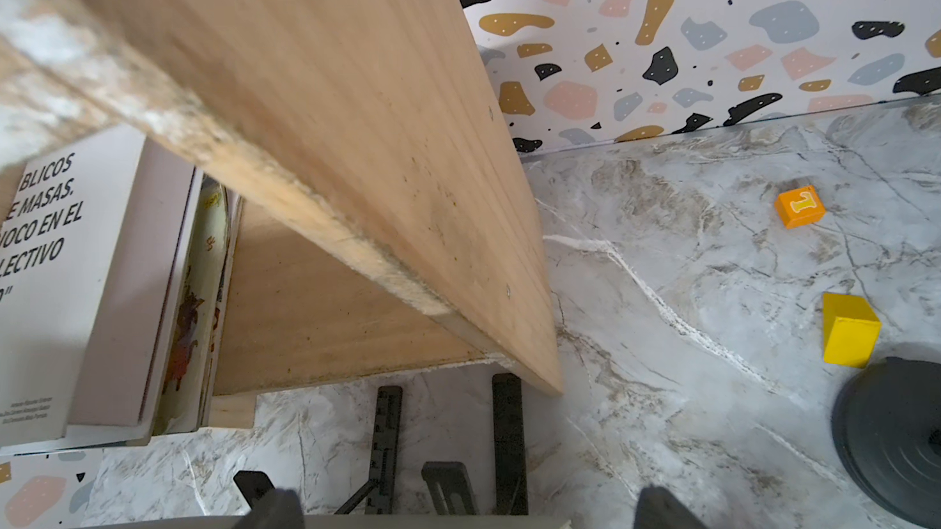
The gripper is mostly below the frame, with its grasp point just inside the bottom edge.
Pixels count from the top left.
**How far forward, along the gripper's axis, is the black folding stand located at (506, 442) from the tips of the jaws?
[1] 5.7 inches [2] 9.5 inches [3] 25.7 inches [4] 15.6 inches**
2

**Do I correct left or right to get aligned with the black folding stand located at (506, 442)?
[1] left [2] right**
2

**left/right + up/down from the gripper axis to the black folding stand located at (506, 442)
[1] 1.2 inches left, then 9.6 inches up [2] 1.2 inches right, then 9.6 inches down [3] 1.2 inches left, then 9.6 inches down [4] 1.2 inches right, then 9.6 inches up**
2

